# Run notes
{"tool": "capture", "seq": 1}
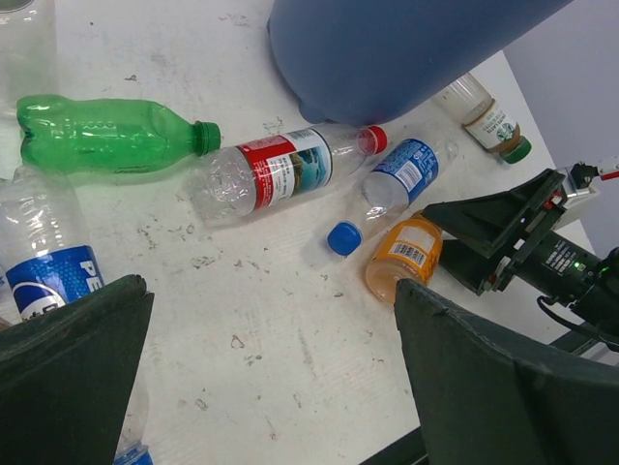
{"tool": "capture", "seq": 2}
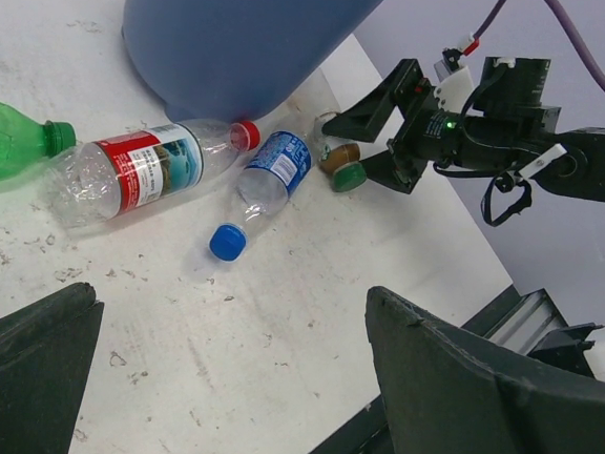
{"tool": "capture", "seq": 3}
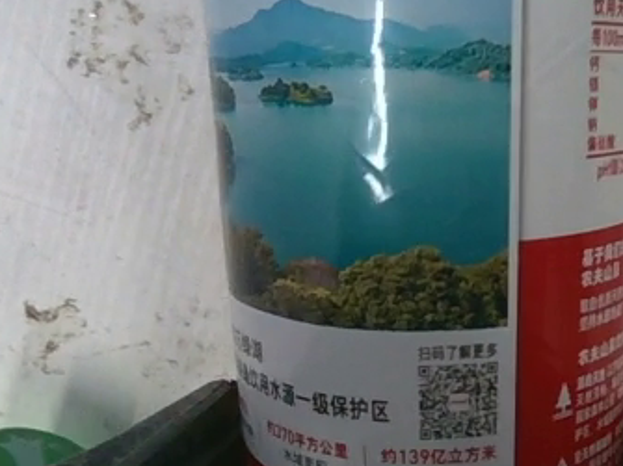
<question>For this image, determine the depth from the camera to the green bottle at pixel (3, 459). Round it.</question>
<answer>about 0.17 meters</answer>
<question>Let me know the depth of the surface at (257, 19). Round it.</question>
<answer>about 0.10 meters</answer>
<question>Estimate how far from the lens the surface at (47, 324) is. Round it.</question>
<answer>about 0.20 meters</answer>
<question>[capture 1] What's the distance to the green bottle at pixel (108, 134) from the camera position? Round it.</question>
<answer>about 0.32 meters</answer>
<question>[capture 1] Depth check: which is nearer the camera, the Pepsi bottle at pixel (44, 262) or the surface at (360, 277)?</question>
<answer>the Pepsi bottle at pixel (44, 262)</answer>
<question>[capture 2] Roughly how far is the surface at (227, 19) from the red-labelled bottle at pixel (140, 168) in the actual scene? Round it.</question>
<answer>about 0.15 meters</answer>
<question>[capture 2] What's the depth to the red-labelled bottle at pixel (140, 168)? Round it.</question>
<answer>about 0.36 meters</answer>
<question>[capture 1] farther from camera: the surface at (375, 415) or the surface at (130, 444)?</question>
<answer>the surface at (375, 415)</answer>
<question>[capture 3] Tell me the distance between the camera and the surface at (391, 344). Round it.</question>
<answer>about 0.10 meters</answer>
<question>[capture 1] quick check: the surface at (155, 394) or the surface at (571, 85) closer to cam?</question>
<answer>the surface at (155, 394)</answer>
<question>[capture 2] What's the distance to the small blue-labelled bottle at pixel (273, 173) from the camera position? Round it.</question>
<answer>about 0.46 meters</answer>
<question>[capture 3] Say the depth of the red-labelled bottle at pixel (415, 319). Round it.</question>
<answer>about 0.10 meters</answer>
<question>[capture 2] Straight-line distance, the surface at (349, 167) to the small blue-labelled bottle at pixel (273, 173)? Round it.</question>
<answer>about 0.15 meters</answer>
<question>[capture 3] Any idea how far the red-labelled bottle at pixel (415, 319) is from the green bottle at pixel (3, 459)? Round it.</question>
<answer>about 0.11 meters</answer>
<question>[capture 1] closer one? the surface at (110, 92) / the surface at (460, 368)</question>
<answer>the surface at (460, 368)</answer>
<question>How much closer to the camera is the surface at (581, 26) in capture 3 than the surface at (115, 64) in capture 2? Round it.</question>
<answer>0.38 meters</answer>
